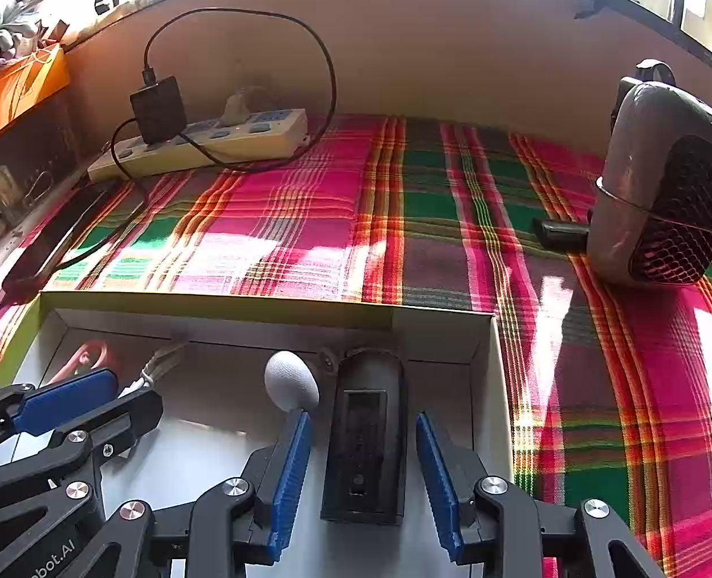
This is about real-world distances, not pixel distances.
Euclidean pixel (426, 145)–pixel (476, 82): 11.3 centimetres.
Euclidean pixel (81, 430)–pixel (304, 527): 8.5 centimetres.
Euclidean pixel (398, 259)–pixel (301, 519): 14.0 centimetres.
farther item, pixel (476, 82) vs pixel (81, 430): Pixel (476, 82).
pixel (426, 145) distance to camera: 31.1 centimetres.
lens-to-pixel (452, 340) distance: 13.3 centimetres.
